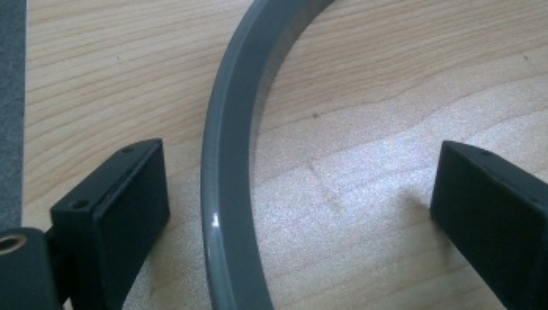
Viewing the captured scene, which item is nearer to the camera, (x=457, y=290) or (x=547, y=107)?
(x=457, y=290)

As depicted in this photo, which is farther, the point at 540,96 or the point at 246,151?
the point at 540,96

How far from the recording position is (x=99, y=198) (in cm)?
6.4

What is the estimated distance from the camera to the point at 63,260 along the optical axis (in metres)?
0.061

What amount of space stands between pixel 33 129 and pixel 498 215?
13.9 centimetres

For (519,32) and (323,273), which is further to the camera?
(519,32)

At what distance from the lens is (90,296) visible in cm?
6.4

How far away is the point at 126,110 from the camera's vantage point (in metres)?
0.120

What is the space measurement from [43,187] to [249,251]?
2.92 inches

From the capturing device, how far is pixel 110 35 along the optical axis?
135 millimetres

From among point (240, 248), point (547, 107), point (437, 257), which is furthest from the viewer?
point (547, 107)

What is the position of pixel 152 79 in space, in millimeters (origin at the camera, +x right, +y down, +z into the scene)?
(-46, -29, 126)

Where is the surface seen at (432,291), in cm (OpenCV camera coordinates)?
(4.4, 3.8, 9.5)

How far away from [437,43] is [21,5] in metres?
1.279

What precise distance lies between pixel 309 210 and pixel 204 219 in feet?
0.121

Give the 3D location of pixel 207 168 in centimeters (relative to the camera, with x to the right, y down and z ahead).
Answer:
(-1.7, 0.3, 8.4)

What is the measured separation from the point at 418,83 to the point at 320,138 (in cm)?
4.5

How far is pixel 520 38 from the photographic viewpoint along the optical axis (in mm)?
138

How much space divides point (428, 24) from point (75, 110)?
5.59 inches

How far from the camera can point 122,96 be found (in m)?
0.122

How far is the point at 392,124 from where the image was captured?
0.119m

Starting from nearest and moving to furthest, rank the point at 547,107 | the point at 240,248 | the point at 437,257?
the point at 240,248
the point at 437,257
the point at 547,107

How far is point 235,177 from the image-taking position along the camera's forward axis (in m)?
0.086
